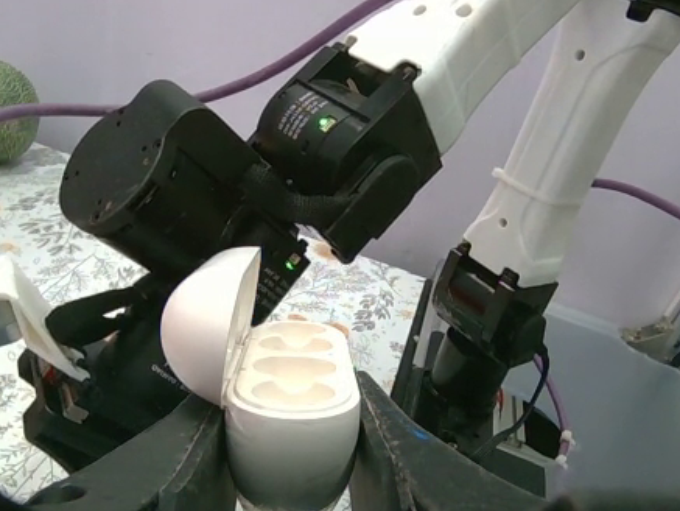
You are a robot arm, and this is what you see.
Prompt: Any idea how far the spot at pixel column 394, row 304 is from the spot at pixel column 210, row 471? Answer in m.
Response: 0.605 m

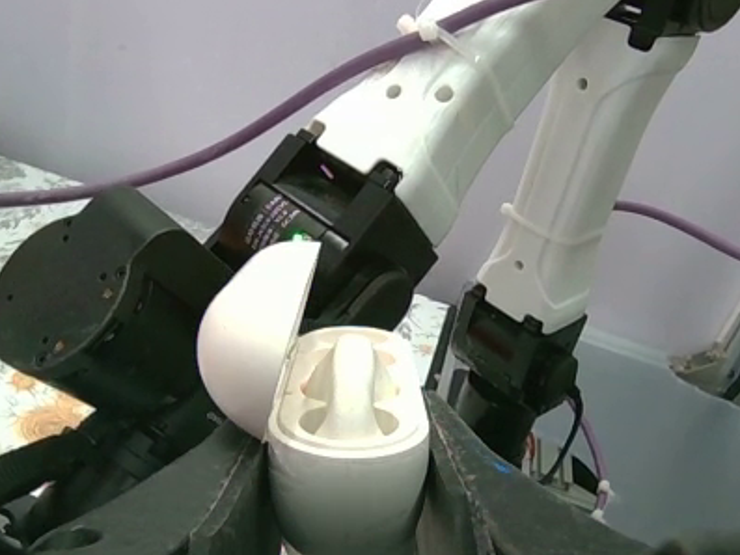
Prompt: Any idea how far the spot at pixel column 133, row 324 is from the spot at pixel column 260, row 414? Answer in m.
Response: 0.136 m

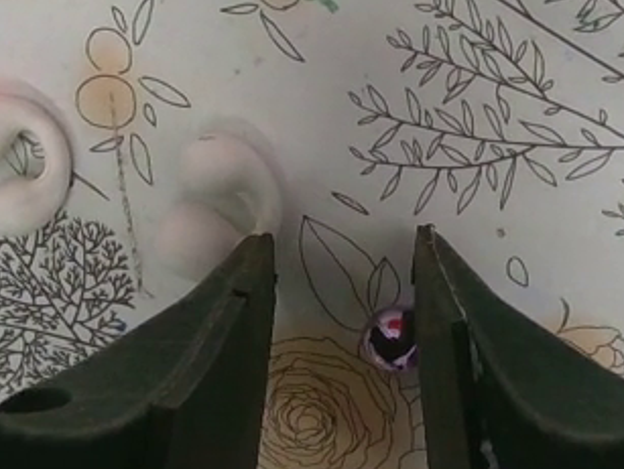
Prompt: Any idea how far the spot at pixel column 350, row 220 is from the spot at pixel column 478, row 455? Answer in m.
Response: 0.080 m

